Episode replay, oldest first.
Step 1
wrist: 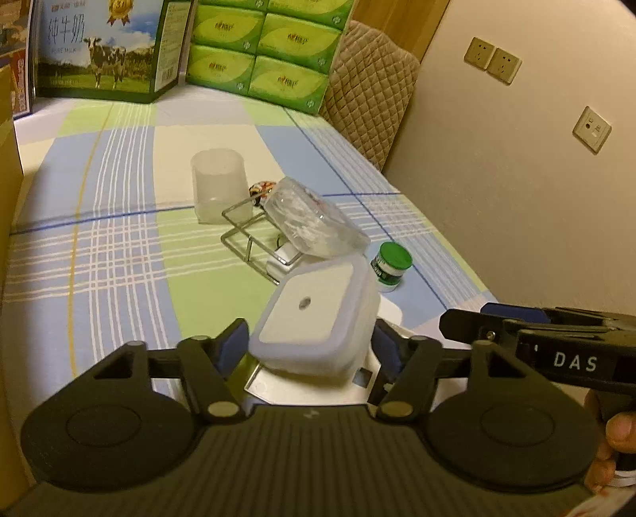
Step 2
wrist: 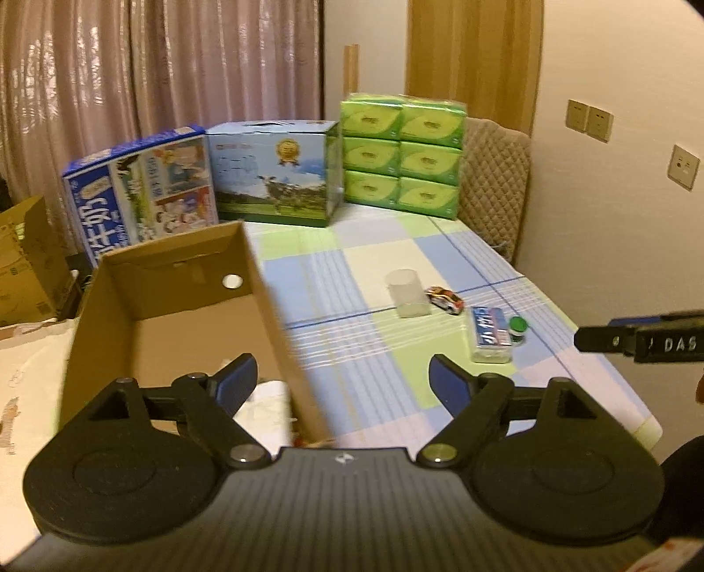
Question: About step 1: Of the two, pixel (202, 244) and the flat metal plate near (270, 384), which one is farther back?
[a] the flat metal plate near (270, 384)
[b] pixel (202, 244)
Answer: b

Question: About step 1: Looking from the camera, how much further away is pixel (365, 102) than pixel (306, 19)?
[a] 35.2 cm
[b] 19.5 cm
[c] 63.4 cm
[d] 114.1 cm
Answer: a

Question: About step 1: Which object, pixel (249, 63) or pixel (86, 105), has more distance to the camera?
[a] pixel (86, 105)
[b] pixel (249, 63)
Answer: b

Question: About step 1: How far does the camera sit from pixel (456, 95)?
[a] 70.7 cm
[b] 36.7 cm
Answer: a

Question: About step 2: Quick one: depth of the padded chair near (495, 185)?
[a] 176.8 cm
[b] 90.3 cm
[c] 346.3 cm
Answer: b

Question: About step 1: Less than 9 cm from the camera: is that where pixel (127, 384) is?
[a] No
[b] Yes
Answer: b

